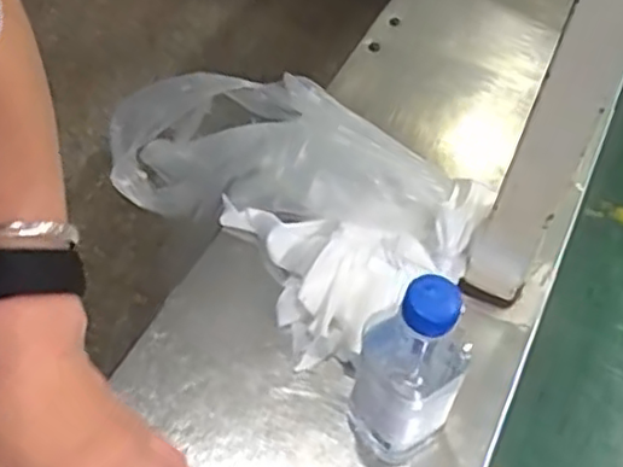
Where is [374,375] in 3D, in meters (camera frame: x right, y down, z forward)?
(0.039, 0.087, 0.477)

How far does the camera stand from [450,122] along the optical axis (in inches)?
31.96

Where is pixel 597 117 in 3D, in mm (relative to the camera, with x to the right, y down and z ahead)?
(168, -68, 455)

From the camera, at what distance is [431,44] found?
818 millimetres

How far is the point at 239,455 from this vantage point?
0.54 metres

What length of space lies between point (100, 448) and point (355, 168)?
1.003ft

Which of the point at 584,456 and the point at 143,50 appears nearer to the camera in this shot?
the point at 584,456

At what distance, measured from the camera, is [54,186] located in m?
0.40

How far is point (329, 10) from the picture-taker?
6.636 feet

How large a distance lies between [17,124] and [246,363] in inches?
10.41

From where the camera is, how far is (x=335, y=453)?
1.768ft

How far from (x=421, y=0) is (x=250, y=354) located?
48.9 centimetres

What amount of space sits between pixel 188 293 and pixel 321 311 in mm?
114

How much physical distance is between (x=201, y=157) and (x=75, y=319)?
34.9 cm

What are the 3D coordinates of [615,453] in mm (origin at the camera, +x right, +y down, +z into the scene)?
(224, 162, 580)

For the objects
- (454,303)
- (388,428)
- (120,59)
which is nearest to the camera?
(454,303)

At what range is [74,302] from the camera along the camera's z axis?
1.289ft

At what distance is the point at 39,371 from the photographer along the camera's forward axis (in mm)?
366

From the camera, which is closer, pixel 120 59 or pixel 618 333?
pixel 618 333

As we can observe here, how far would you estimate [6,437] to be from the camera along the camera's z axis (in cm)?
35.5

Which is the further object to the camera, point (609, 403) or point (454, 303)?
point (609, 403)

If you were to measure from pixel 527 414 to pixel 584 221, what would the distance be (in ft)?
0.70

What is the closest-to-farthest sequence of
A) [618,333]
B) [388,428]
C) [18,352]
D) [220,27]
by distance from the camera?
[18,352]
[388,428]
[618,333]
[220,27]
